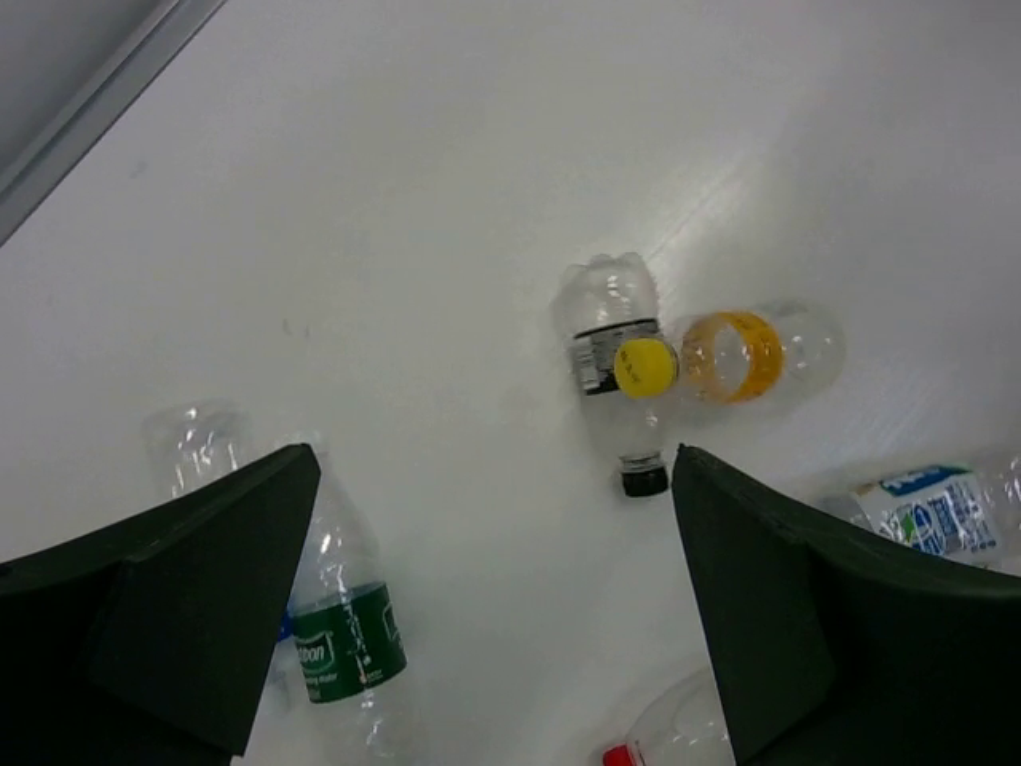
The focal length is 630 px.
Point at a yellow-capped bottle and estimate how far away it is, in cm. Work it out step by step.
Pixel: (777, 350)
Edges: (729, 311), (729, 402)
Size in pixels = 402 - 311 = 91 px
Physical size ≈ 5.8 cm
Distance from the camera = focal length × physical size / size in pixels = 630 × 5.8 / 91 = 40.2 cm
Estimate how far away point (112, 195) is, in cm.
47.9
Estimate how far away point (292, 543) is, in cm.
13.8
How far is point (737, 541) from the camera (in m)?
0.11
